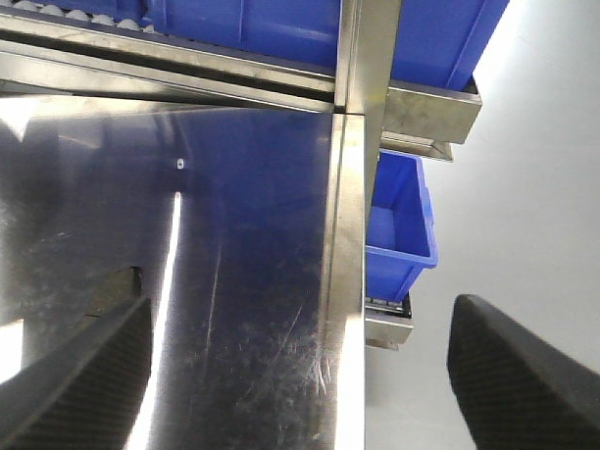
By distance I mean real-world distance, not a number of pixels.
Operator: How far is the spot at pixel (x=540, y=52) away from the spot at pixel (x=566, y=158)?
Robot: 0.79m
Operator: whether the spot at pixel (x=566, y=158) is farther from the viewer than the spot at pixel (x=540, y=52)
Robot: no
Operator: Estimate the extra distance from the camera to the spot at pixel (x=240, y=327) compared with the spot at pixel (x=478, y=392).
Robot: 0.29m
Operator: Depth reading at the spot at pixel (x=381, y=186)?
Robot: 1.29m
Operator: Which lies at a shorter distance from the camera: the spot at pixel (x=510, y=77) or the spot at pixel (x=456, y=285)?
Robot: the spot at pixel (x=456, y=285)
